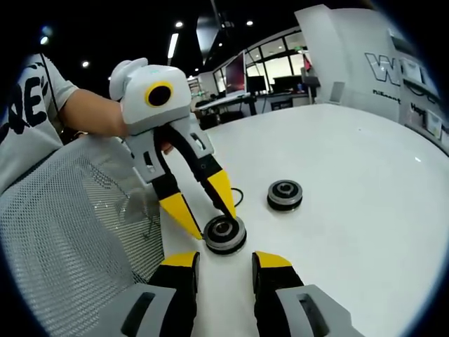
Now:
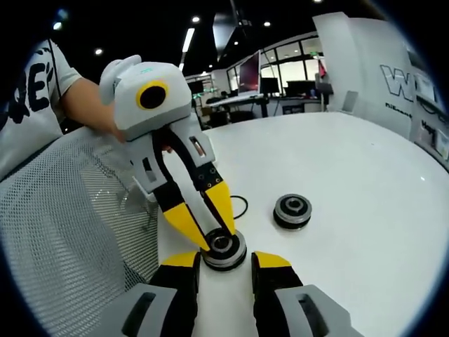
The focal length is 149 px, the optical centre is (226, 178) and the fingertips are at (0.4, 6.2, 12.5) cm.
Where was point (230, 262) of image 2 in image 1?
[230, 245]
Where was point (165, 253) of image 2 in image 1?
[166, 252]
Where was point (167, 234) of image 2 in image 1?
[166, 231]
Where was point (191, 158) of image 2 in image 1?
[192, 150]
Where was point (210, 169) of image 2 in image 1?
[210, 160]
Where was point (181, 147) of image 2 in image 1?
[182, 142]
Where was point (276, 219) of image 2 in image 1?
[270, 203]
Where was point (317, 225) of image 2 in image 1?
[308, 209]
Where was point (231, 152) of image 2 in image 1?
[224, 151]
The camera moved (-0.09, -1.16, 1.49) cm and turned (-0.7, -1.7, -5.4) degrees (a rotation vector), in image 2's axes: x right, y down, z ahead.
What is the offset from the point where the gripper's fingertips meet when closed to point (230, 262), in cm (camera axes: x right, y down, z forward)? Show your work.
Same point in image 1: (230, 245)
Lens distortion: too large to triangulate
Estimated depth ≈ 10.8 cm
Right of the camera ≈ 0.3 cm
Down from the camera ≈ 6.9 cm
From the fingertips = (right, down, depth) − fingertips = (0.3, 6.9, 10.8) − (0.4, 6.2, 12.5) = (-0.1, 0.7, -1.7) cm
If I closed now, would that point be between the fingertips? yes
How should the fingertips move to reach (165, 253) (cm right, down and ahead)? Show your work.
Same point in image 1: (166, 252)
Lens distortion: too large to triangulate
Estimated depth ≈ 14.0 cm
Right of the camera ≈ -6.6 cm
Down from the camera ≈ 8.2 cm
From the fingertips = (right, down, depth) − fingertips = (-6.6, 8.2, 14.0) − (0.4, 6.2, 12.5) = (-7.0, 2.0, 1.5) cm
If I closed now, would that point be between the fingertips? no
